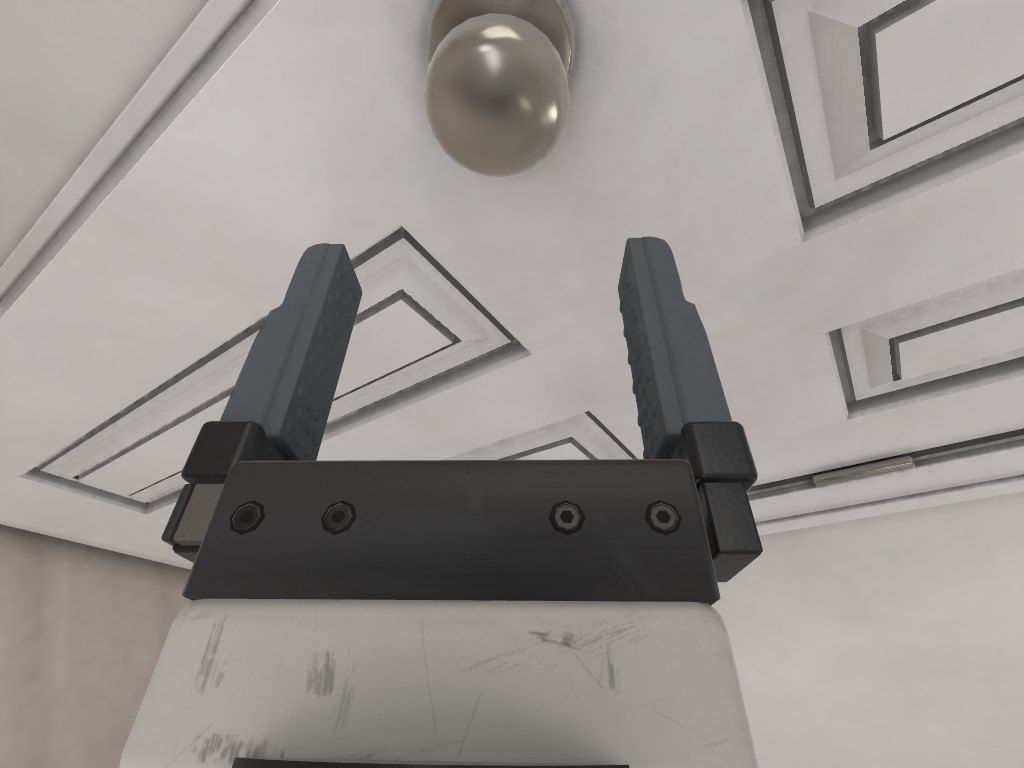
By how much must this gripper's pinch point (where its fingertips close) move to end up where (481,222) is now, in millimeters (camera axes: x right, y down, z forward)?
(-11, -63, 157)

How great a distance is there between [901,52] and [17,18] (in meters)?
0.657

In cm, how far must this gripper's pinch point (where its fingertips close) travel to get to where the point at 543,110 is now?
8.3

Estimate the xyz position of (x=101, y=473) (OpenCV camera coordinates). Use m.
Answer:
(-0.479, 0.104, 0.570)

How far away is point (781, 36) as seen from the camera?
215 mm

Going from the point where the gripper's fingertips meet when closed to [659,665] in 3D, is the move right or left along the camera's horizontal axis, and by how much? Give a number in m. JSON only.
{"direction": "right", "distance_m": 0.023}

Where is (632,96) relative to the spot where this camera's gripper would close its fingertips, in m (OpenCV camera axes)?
(0.062, -0.103, 0.100)

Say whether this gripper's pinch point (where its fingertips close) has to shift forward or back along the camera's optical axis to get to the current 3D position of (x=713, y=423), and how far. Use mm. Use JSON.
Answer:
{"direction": "back", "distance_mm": 42}

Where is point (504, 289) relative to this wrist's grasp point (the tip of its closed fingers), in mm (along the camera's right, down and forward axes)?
(2, -32, 199)

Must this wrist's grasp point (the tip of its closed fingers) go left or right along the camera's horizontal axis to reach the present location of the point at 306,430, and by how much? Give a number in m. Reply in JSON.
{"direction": "left", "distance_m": 0.035}

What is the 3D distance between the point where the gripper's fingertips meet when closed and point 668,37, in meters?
0.159

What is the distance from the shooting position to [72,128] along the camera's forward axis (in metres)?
0.475

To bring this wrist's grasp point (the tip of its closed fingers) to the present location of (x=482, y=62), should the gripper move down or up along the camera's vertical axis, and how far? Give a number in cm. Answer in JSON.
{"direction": "up", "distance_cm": 7.6}

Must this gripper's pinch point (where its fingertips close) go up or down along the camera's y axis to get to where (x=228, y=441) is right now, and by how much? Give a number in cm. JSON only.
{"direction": "down", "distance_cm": 4.0}

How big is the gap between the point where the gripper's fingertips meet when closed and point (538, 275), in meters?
0.194

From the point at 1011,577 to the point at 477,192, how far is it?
74.7 centimetres

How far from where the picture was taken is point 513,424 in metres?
0.465

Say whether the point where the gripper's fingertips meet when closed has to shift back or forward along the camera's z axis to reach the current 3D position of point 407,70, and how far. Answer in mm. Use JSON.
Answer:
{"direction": "forward", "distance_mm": 93}

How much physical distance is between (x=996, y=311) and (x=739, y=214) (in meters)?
0.221

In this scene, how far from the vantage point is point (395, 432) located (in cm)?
48.1
